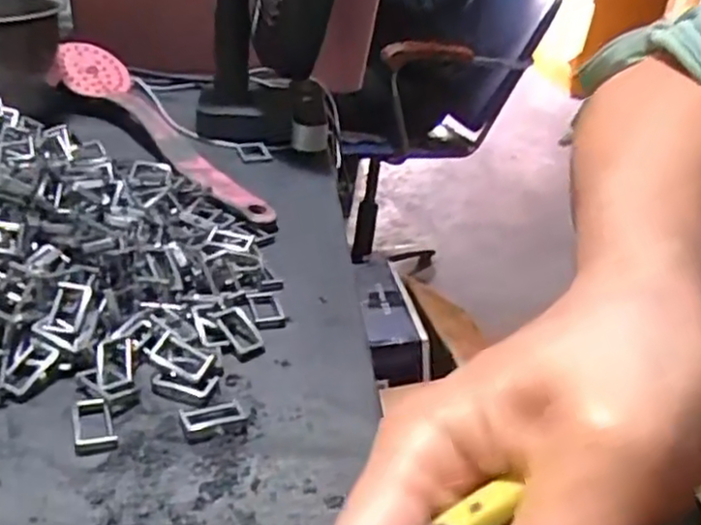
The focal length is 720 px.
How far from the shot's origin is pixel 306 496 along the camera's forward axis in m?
0.270

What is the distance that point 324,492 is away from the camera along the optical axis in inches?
10.71

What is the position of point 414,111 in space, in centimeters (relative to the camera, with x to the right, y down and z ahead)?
(13.3, -31.3, 148.8)

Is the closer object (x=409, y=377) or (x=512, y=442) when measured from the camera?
(x=512, y=442)

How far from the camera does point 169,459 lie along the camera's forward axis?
274mm

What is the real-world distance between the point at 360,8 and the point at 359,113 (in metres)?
0.654

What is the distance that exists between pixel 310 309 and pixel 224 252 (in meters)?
0.061

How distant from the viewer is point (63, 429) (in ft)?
0.910

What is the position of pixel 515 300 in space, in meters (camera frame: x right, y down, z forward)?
(0.486, 0.111, 2.167)

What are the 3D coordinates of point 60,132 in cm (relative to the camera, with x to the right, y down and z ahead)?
(-19.2, -8.6, 46.2)

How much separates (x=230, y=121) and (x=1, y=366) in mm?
313

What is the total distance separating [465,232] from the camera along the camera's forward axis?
2162 mm

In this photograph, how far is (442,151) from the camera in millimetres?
1632

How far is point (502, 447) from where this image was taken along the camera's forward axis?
0.545ft

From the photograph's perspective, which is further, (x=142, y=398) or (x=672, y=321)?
(x=142, y=398)

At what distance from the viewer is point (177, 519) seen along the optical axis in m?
0.250

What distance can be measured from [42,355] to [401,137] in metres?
1.275

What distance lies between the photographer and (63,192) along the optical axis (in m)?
0.367

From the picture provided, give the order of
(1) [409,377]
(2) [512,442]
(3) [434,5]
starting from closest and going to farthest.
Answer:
(2) [512,442]
(1) [409,377]
(3) [434,5]

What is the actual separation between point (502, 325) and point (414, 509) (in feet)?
6.522

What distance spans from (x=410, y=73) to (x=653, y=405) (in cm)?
128.6

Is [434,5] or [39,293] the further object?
[434,5]

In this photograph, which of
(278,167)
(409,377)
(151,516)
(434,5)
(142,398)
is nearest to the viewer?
(151,516)
